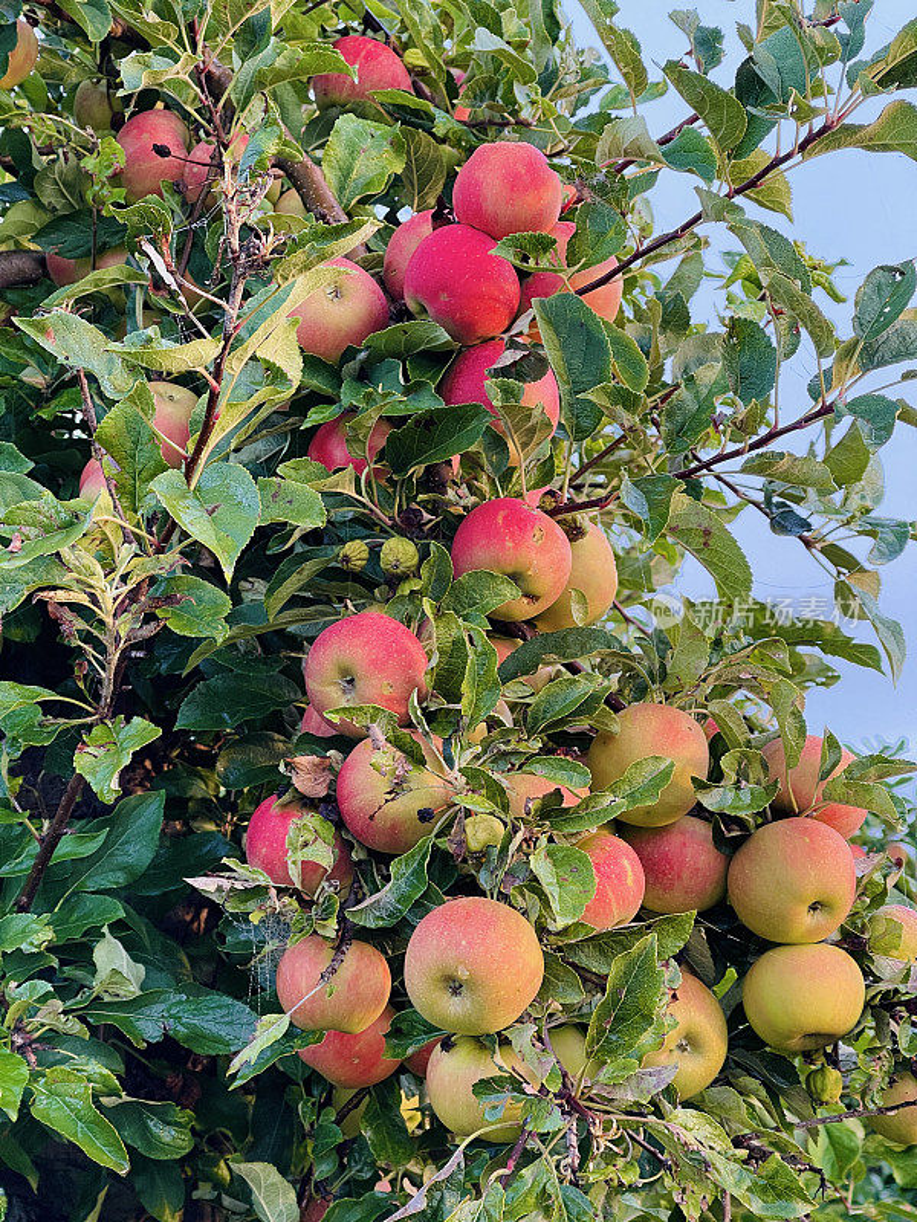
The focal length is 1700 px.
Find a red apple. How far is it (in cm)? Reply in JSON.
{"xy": [364, 666], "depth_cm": 97.8}
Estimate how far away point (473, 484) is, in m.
1.12
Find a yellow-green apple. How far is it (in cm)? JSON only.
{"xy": [473, 966], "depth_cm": 87.8}
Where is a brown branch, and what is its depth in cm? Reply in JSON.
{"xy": [699, 214], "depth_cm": 104.2}
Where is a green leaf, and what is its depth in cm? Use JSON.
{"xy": [132, 445], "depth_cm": 88.4}
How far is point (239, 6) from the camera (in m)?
1.04
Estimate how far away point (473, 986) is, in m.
0.88
